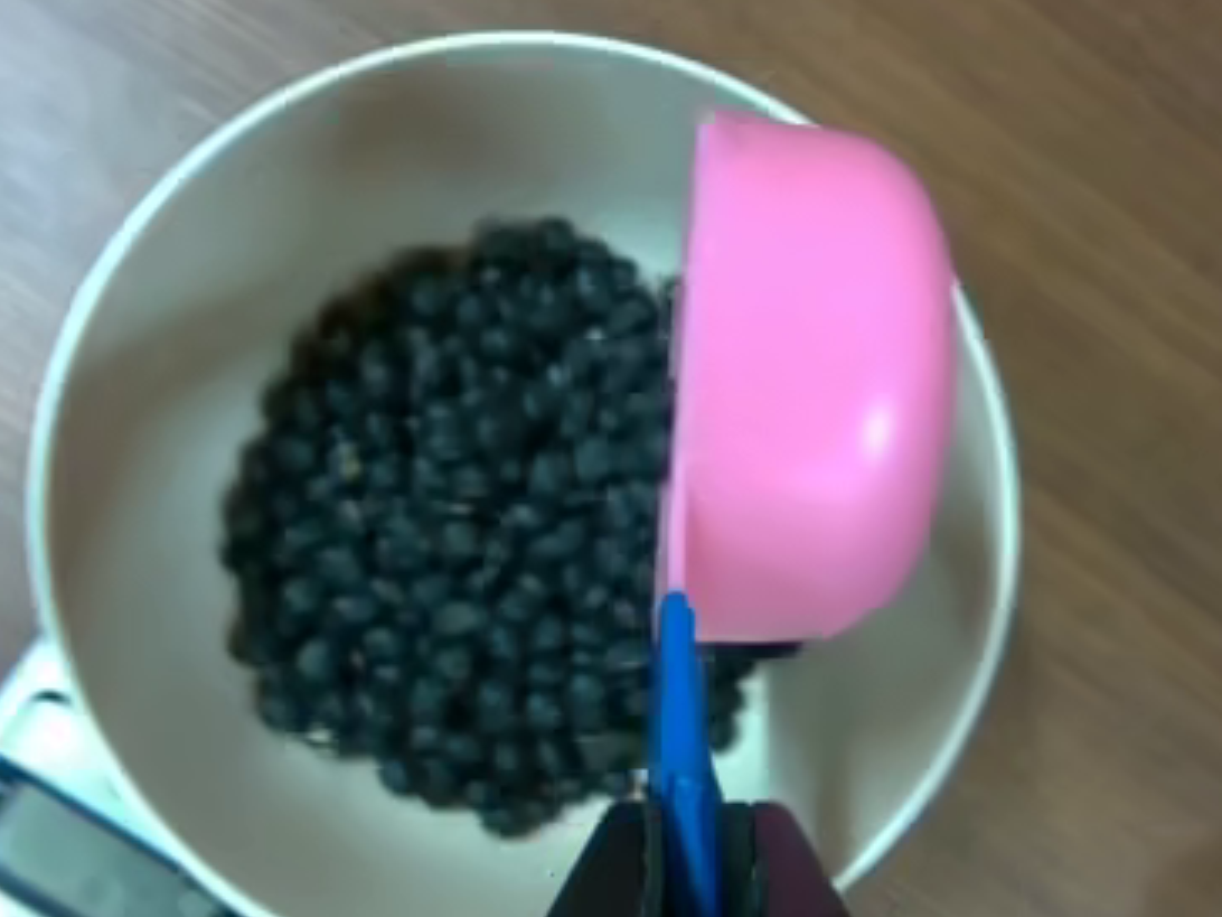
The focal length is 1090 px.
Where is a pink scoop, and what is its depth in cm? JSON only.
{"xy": [810, 377], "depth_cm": 12.6}
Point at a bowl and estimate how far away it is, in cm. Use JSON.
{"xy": [112, 391], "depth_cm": 18.6}
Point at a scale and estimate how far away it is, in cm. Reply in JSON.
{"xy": [41, 861], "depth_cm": 23.5}
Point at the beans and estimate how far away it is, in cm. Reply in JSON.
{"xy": [448, 495], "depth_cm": 22.4}
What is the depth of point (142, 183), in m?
0.283
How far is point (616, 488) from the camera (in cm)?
23.2
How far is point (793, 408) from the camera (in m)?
0.126
